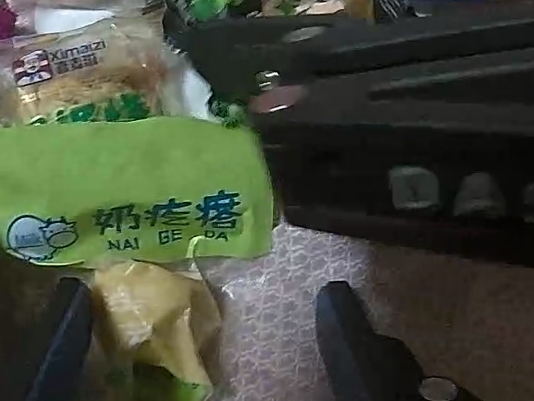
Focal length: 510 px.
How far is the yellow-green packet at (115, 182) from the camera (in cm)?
12.2
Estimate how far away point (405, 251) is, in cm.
12.5
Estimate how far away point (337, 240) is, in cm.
12.8
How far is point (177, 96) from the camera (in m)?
0.140
